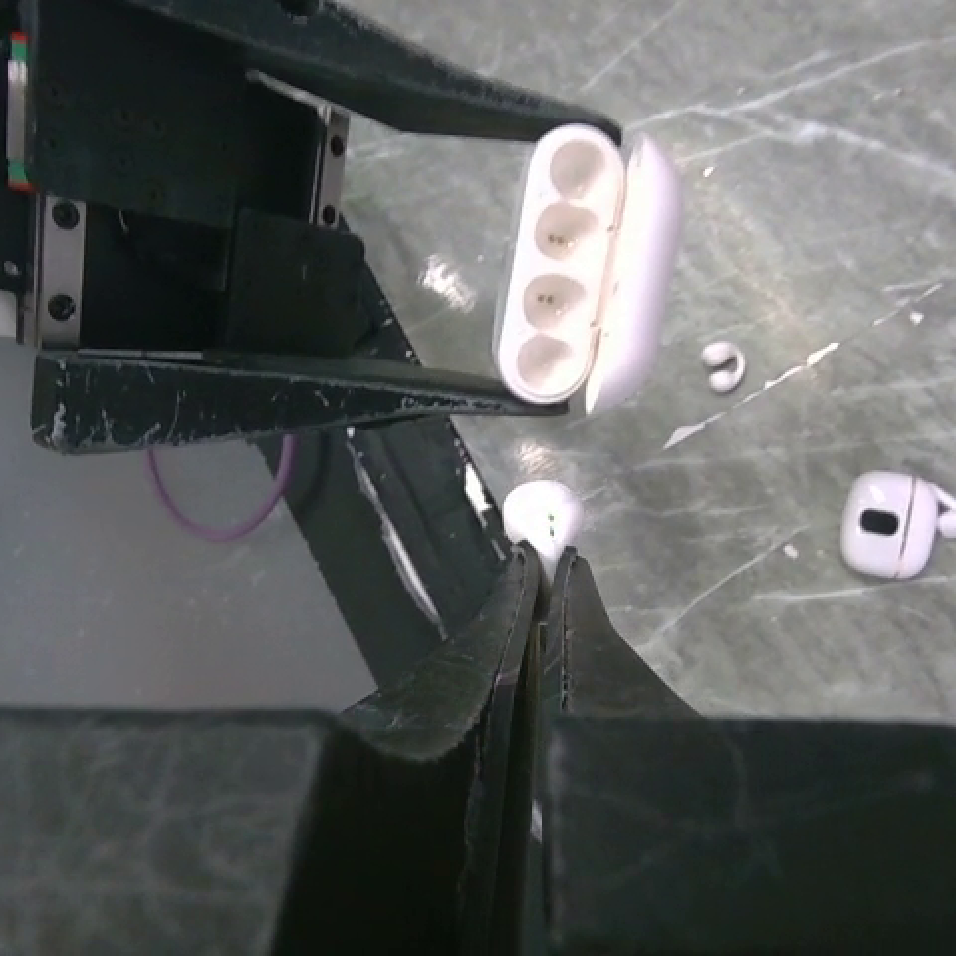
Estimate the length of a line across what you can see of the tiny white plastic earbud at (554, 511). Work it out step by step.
Real span ≈ 1.3 cm
Endpoints: (526, 541), (572, 494)
Span in pixels = sqrt((572 - 526)^2 + (541 - 494)^2) = 66 px
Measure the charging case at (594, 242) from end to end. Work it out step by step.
Real span ≈ 6.2 cm
Endpoints: (563, 398), (614, 145)
Span in pixels = sqrt((614 - 563)^2 + (398 - 145)^2) = 258 px
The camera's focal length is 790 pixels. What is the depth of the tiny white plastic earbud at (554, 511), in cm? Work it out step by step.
Distance = focal length * real span / span in pixels = 790 * 1.3 / 66 = 15.6 cm
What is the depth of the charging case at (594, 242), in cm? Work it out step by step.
Distance = focal length * real span / span in pixels = 790 * 6.2 / 258 = 19.0 cm
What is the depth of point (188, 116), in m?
0.181
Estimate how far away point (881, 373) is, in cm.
42.3
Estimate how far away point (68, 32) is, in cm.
15.5
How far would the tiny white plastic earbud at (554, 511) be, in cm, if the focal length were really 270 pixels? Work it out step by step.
Distance = focal length * real span / span in pixels = 270 * 1.3 / 66 = 5.3 cm
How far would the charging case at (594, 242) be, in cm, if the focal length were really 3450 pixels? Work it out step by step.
Distance = focal length * real span / span in pixels = 3450 * 6.2 / 258 = 82.9 cm
